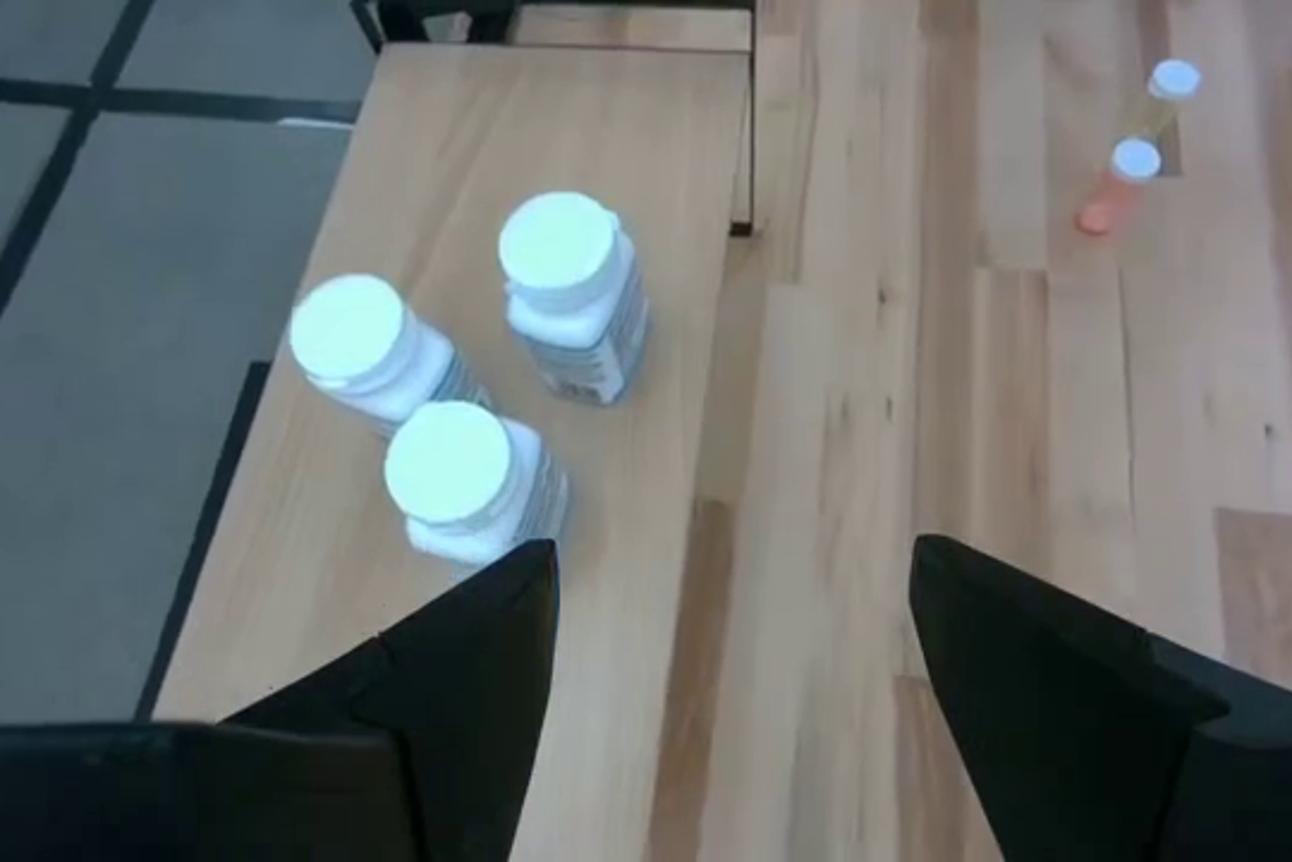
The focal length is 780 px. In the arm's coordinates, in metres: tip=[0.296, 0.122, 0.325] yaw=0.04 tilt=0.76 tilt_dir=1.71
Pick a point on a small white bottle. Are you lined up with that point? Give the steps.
Small white bottle: at (477, 482)
Spot straight below the gripper: (744, 723)
Offset right in the image ≈ -0.076 m
Offset up in the image ≈ 0.054 m
Image right, in the arm's axes = (cos(yaw), sin(yaw)) = (cos(0.04), sin(0.04)) = (0.999, 0.040)
Image up, in the arm's axes = (-sin(yaw), cos(yaw)) = (-0.040, 0.999)
Move = offset right · image right + offset up · image up = -0.076 · (0.999, 0.040) + 0.054 · (-0.040, 0.999) = (-0.078, 0.051) m
Goal = tip + move = (0.296, 0.122) + (-0.078, 0.051) = (0.218, 0.173) m
Distance to move = √((-0.078)² + 0.051²) = 0.093 m
Lined up (within 0.02 m)? 0.093 ≥ 0.02, so no
